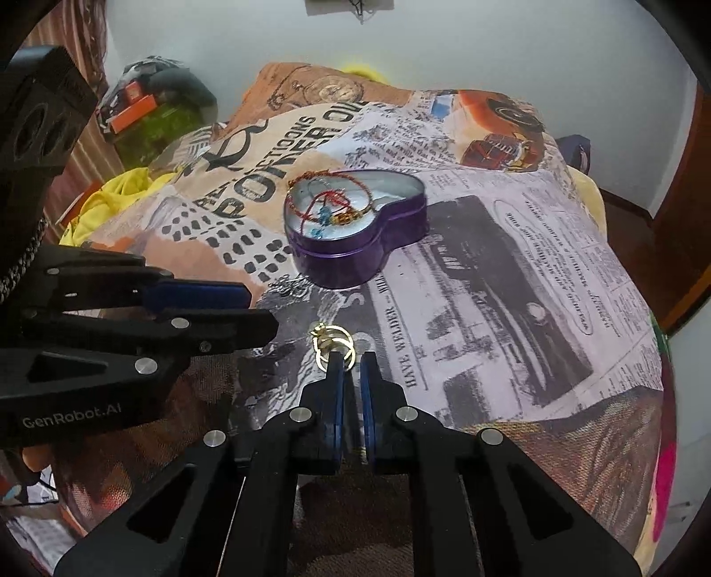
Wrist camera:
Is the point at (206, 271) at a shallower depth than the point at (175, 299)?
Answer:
No.
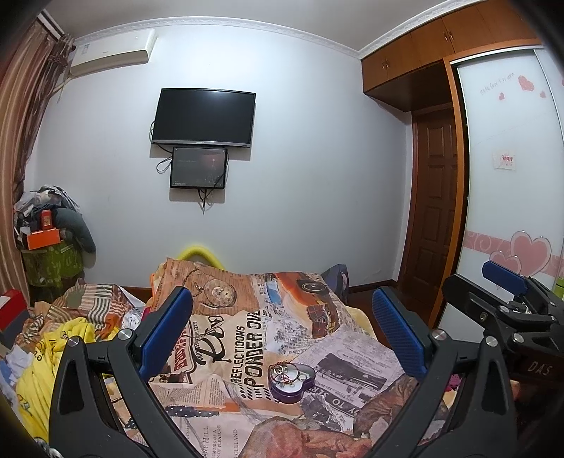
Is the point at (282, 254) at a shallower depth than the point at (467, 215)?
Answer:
No.
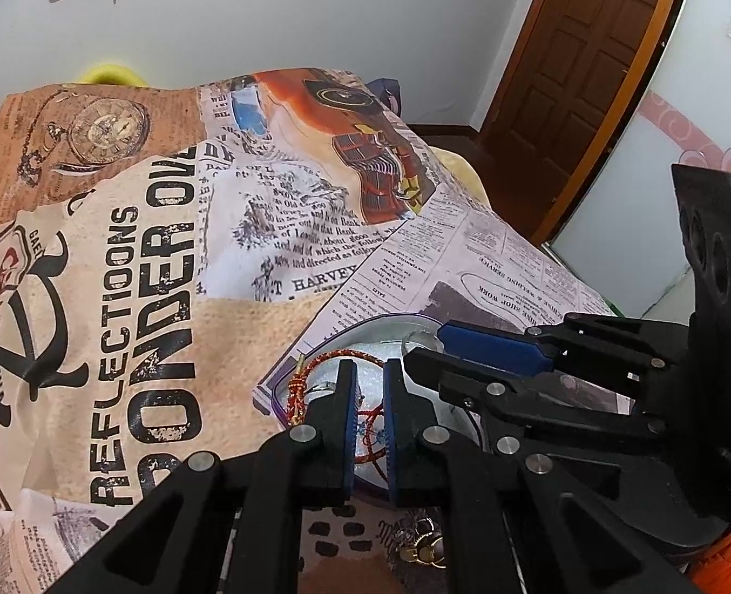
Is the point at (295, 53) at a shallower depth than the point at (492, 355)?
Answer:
No.
